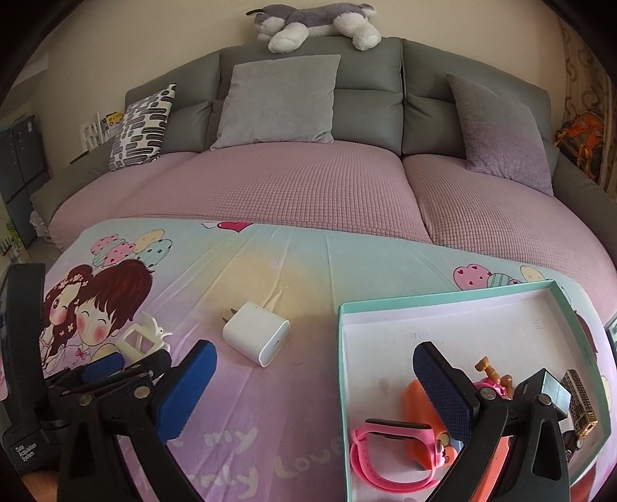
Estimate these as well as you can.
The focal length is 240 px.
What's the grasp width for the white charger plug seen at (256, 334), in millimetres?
48 millimetres
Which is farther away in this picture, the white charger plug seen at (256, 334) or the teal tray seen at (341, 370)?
The white charger plug
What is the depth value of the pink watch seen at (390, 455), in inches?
4.8 inches
